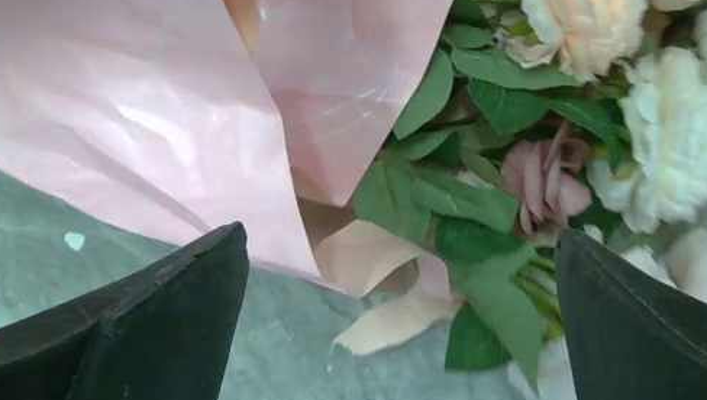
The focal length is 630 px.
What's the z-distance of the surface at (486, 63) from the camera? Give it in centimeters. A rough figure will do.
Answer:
25
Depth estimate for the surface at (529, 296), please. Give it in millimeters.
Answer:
239
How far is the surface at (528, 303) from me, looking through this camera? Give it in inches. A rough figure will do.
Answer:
9
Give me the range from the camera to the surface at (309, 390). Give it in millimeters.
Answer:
327
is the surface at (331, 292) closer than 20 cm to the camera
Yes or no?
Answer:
No.
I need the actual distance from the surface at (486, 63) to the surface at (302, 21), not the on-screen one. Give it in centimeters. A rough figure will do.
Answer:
8
